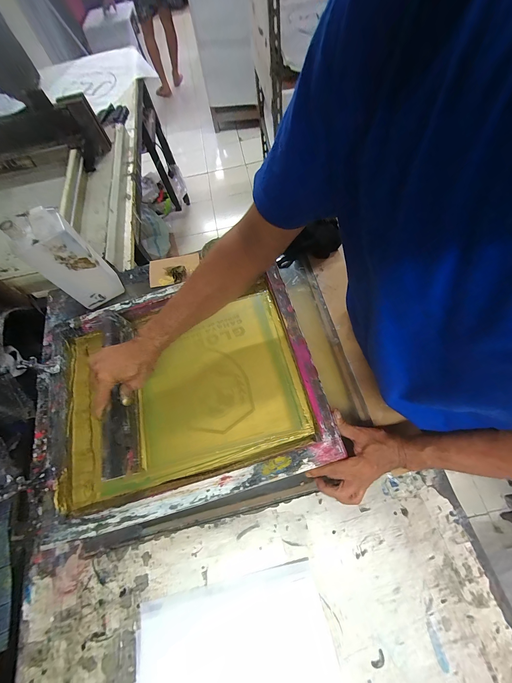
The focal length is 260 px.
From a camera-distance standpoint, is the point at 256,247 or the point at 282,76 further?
the point at 282,76

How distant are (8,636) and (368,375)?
894mm

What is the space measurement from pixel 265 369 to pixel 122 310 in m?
0.32

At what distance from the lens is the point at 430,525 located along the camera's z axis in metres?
0.40

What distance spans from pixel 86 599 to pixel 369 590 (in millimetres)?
433

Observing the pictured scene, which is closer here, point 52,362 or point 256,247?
point 256,247

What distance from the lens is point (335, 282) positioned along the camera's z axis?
1.858 feet

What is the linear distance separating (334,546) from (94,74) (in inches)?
70.38

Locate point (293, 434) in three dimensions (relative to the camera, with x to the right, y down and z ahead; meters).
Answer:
(0.064, 0.159, 0.440)

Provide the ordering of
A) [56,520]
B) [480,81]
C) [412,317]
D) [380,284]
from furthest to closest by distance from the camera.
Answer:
[56,520] → [380,284] → [412,317] → [480,81]

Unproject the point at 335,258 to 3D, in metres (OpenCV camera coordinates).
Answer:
(0.184, -0.193, 0.596)

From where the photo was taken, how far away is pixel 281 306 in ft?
1.59

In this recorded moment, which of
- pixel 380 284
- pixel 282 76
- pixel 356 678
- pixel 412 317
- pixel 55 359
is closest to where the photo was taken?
pixel 412 317

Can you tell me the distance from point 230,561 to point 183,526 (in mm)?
92

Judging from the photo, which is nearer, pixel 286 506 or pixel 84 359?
pixel 286 506

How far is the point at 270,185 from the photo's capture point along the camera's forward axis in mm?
289

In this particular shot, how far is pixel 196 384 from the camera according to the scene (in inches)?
19.56

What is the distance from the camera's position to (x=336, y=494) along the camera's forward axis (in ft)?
1.31

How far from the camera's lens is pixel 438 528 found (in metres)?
0.40

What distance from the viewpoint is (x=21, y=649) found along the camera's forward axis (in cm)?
38.4

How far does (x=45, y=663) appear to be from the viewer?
14.75 inches

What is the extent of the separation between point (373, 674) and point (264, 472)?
0.29 m

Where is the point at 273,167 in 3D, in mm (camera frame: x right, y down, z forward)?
(19, -186, 276)
